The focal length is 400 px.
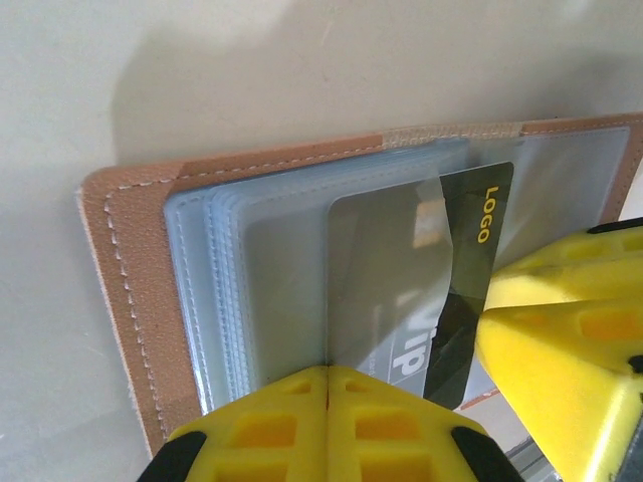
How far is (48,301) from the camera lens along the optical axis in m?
0.07

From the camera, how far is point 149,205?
0.208 feet

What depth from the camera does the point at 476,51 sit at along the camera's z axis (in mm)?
93

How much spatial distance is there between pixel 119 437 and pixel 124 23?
3.17 inches

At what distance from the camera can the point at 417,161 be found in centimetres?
8.1

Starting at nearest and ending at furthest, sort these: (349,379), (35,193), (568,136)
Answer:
(35,193), (349,379), (568,136)

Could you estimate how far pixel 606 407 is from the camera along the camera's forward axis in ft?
0.23

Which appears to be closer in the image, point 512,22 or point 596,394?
point 596,394

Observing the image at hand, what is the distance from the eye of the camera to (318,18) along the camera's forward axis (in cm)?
7.1

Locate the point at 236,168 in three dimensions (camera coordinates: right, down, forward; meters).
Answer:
(-0.015, -0.013, 0.069)

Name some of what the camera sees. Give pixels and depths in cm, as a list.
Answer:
- pinkish-tan card holder (130, 301): 6.8 cm

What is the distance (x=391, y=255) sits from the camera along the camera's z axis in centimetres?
8.6

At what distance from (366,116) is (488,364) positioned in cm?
6.8

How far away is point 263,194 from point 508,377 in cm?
7.2

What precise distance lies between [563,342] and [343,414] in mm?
46

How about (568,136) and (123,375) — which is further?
(568,136)

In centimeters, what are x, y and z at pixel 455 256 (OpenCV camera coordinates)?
(3.3, 0.4, 9.9)

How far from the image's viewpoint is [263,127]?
74mm
